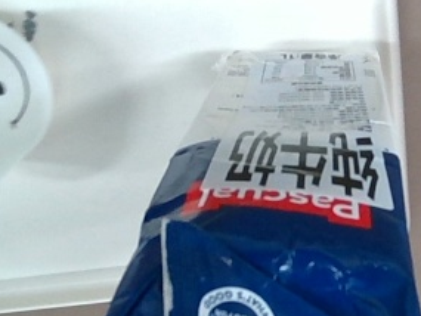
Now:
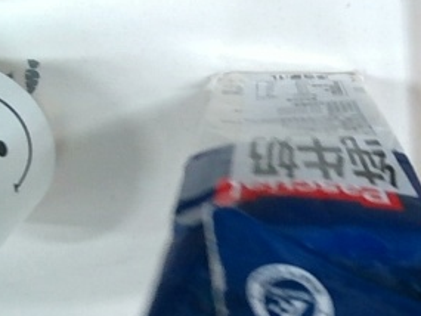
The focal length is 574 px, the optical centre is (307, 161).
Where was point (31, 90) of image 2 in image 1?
[29, 39]
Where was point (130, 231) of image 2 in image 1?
[122, 169]
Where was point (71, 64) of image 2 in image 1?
[64, 14]
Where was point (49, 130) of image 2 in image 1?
[46, 75]
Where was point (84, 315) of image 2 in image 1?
[84, 246]
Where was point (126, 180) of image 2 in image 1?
[117, 123]
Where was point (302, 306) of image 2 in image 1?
moved
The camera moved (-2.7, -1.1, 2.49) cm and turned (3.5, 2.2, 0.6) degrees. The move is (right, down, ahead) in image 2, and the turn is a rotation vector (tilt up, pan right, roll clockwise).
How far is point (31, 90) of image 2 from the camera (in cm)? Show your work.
In image 1: (29, 39)
Lens distortion: small
Corrected for the turn = (29, 39) rotated by (-3.5, -2.2, -0.6) degrees = (3, 76)
Parallax in x = 3 − 31 = -28 px
Pixels from centre = 3 − 307 = -304 px
Depth = (focal length × move right − pixels from centre × move ahead) / parallax = (574 × (-2.7) − (-304) × 2.49) / (-28) = (-1549.8 − (-756.96)) / (-28) = -792.84 / (-28) = 28.3 cm
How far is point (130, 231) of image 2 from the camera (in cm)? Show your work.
In image 1: (122, 169)
Lens distortion: small
Corrected for the turn = (122, 169) rotated by (-3.5, -2.2, -0.6) degrees = (97, 207)
Parallax in x = 97 − 130 = -33 px
Pixels from centre = 97 − 307 = -210 px
Depth = (focal length × move right − pixels from centre × move ahead) / parallax = (574 × (-2.7) − (-210) × 2.49) / (-33) = (-1549.8 − (-522.9)) / (-33) = -1026.9 / (-33) = 31.1 cm
